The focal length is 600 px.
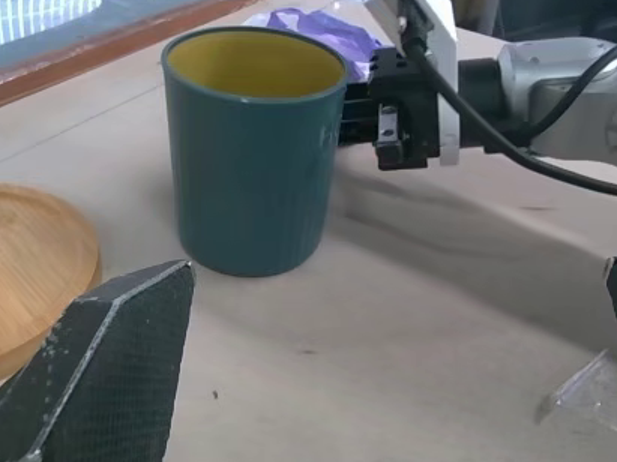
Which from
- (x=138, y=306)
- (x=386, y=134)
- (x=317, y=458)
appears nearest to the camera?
(x=138, y=306)

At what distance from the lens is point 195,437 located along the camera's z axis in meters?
0.217

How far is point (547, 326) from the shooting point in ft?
0.899

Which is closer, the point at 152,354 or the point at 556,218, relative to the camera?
the point at 152,354

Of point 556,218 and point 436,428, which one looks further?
point 556,218

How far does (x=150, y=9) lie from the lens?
547 mm

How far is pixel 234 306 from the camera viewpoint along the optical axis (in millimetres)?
273

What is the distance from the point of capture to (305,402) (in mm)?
233

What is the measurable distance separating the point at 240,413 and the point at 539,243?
0.631ft

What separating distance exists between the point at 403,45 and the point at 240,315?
0.145m

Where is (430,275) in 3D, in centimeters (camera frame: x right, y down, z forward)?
(6.2, 2.2, 29.6)

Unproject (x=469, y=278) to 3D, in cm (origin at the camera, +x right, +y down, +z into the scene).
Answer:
(8.2, 2.4, 29.5)

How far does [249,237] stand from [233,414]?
83mm

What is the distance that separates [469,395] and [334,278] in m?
0.087

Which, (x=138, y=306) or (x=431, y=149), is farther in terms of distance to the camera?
(x=431, y=149)

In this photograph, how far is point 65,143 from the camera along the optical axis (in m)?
0.376

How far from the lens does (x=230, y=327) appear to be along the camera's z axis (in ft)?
0.858

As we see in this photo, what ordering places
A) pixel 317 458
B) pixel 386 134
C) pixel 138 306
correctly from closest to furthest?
pixel 138 306
pixel 317 458
pixel 386 134

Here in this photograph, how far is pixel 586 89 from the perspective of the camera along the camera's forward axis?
268mm

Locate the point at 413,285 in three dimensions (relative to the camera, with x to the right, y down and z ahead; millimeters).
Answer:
(52, 27, 290)

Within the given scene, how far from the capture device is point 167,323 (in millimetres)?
90

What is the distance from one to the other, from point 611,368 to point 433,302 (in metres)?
0.086

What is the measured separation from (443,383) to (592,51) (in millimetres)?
174
